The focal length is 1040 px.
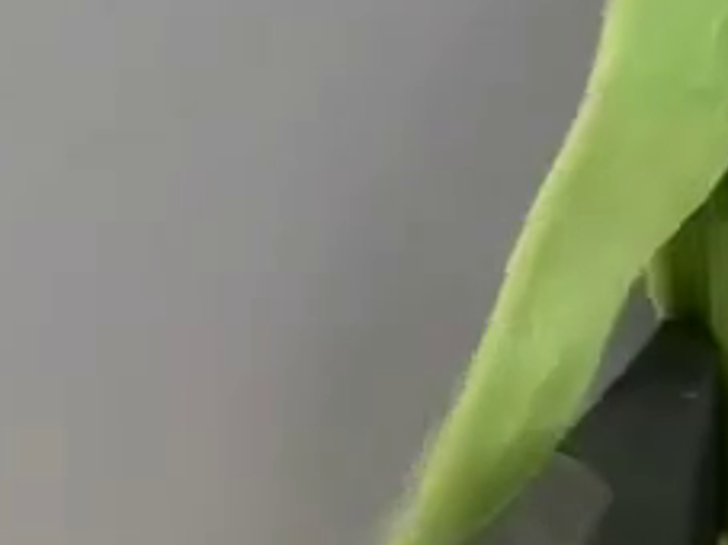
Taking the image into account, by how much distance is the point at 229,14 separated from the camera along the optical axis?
0.427 feet

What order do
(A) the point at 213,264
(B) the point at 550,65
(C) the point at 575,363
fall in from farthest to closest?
(A) the point at 213,264
(B) the point at 550,65
(C) the point at 575,363

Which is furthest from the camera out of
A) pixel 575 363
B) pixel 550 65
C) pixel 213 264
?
pixel 213 264

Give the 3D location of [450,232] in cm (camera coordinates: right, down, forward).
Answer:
(1.0, -0.5, 12.0)

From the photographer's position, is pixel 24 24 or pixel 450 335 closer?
pixel 450 335

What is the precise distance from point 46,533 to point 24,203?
1.66 inches

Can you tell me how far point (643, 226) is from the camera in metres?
0.093

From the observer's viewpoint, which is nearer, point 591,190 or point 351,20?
point 591,190

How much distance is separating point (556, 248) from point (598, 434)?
0.85 inches

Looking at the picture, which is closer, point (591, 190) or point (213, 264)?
point (591, 190)

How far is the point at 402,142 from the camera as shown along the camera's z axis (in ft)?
0.398

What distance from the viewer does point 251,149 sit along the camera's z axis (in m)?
0.130

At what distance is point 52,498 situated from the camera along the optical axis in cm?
14.8

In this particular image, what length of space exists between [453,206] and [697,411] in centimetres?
4.6

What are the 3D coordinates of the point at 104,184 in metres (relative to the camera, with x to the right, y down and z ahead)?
(-0.031, -0.011, 0.140)

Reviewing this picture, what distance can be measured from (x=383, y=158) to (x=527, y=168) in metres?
0.018

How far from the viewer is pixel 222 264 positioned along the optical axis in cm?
13.4

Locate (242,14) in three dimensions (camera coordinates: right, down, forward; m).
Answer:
(-0.014, -0.031, 0.129)

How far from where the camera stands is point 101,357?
14.3 cm

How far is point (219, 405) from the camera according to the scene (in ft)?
0.444

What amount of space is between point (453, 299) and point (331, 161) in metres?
0.022

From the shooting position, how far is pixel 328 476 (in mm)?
129

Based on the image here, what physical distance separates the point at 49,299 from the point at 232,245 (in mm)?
27
